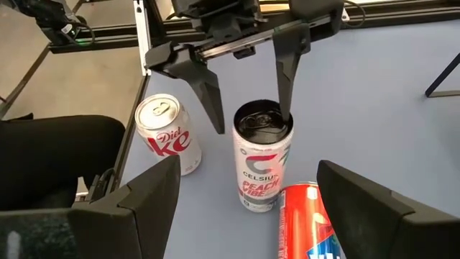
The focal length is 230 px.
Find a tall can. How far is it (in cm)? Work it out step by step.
Location: (163, 126)
Opposite edges: (150, 148), (190, 120)
Size in pixels = sqrt((190 - 150)**2 + (148 - 120)**2) = 49 px
Real size ~ 6.1 cm
Depth = focal length * real size / size in pixels = 230 * 6.1 / 49 = 28.6 cm
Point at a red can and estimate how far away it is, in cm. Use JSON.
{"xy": [309, 241], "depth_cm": 24.3}
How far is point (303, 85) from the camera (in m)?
0.454
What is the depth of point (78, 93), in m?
1.696
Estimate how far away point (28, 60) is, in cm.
194.5
